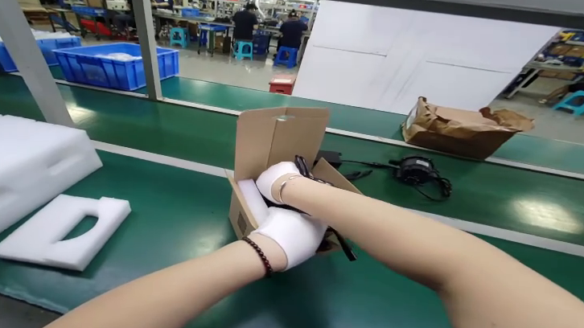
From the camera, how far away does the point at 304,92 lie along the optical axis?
6.452ft

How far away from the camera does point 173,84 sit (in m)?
1.33

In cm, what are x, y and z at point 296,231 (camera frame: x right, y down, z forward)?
(0.2, 10.6, 31.4)

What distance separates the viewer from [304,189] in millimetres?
332

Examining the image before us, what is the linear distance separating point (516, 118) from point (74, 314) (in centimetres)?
135.1

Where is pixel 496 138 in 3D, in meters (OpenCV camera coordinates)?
(0.675, -0.120, 0.960)

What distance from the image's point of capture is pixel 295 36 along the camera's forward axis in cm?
440.4

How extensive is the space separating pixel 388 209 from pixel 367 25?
70.82 inches

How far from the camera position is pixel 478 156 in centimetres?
100.3

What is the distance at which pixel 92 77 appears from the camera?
0.94 m

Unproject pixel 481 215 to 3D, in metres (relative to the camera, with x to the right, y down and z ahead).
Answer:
(0.468, 0.165, 0.736)

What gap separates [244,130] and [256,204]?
0.519 ft

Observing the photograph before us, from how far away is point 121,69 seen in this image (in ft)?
2.96

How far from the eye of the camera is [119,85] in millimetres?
962

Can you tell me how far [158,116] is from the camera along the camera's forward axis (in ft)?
3.31
